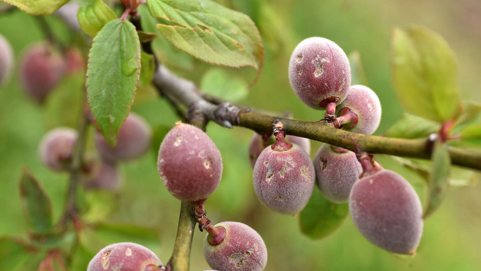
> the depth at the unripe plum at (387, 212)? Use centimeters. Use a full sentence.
The depth of the unripe plum at (387, 212) is 18 centimeters.
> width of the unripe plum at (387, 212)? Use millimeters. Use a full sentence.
From the image, the width of the unripe plum at (387, 212) is estimated at 19 millimeters.
